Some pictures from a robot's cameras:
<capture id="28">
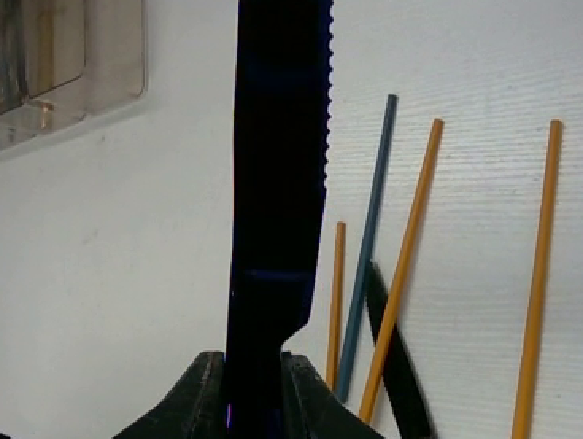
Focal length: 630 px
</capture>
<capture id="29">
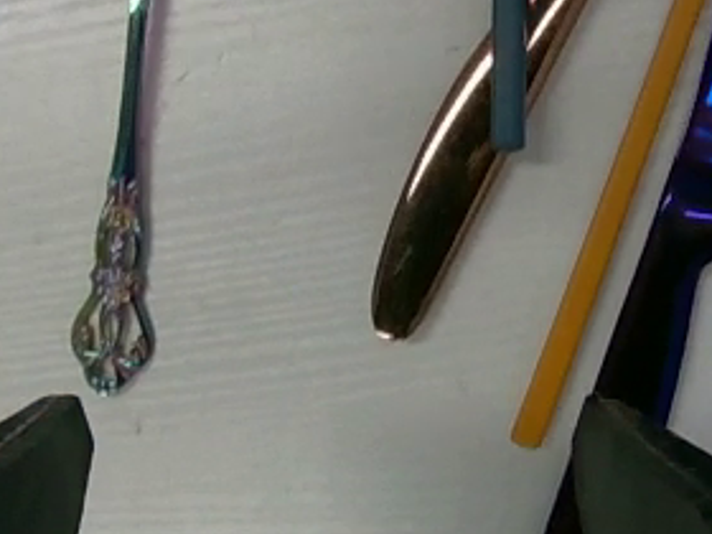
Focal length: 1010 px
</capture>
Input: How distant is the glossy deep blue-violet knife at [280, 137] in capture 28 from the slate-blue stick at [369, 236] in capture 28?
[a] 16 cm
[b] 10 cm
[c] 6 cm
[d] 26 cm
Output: d
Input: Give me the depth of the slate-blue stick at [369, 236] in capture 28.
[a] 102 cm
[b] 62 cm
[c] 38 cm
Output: c
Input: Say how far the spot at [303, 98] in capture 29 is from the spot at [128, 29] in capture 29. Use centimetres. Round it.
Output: 4 cm
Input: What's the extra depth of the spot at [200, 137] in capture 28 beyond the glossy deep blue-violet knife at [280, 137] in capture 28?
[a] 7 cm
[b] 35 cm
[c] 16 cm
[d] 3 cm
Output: b
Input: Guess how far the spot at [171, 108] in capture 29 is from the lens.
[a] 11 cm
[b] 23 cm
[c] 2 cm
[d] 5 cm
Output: b
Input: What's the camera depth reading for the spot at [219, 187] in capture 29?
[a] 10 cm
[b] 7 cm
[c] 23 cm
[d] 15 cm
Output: c
